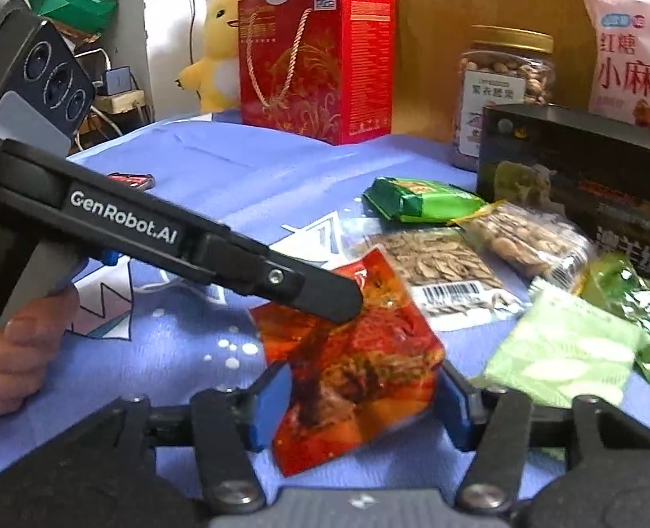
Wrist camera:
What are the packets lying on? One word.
Tablecloth
In this picture, how far from the camera is the red gift box seen at (x=314, y=62) in centimetres? Return JSON.
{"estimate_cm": 46.2}
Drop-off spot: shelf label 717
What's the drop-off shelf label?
Shelf label 717
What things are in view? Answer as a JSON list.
["red-orange food packet", "green packets", "clear packets of nuts or seeds", "black box", "jar with gold lid", "pink snack bag", "red gift bag", "yellow plush toy", "blue tablecloth", "black grippers", "hand"]
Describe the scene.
A black gripper holds a shiny red-orange food packet above a table with a blue cloth, while a hand-held device labelled GenRobot.AI reaches in from the left. Other snack packets lie to the right, near a black box. Behind them are a red gift bag, a jar with a gold lid and a yellow plush toy.
Camera-to-point at (x=618, y=9) range in centimetres? Return JSON.
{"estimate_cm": 26.7}
Distance to the point at (x=302, y=233) exceeds distance to the point at (x=120, y=330) by how much in centimetres? Return JSON.
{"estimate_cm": 7.8}
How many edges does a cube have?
12 edges
